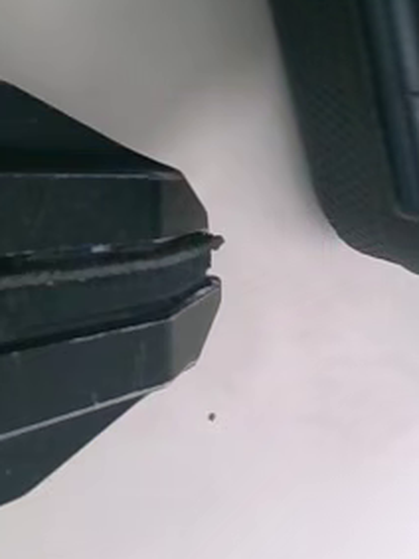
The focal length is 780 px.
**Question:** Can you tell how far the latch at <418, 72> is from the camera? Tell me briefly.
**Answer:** Looks like 9.5 centimeters.

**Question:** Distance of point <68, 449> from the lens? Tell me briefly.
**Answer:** Close to 6.7 centimeters.

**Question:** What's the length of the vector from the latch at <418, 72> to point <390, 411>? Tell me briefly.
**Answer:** Somewhere around 8.0 centimeters.

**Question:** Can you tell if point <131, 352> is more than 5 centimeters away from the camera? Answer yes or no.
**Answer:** Yes

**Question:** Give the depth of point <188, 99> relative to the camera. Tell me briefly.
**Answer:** It's 11.5 centimeters away.

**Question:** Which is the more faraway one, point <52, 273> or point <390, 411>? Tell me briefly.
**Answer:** Point <390, 411> is deeper.

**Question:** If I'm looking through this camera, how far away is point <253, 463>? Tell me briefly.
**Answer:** 13.7 centimeters from the camera.

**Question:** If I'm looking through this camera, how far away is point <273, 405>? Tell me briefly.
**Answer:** It's about 13.7 centimeters away.

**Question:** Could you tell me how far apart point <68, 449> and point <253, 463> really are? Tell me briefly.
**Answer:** Best guess: 7.4 centimeters.

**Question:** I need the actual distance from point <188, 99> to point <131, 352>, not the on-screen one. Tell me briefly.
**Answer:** approx 5.7 centimeters

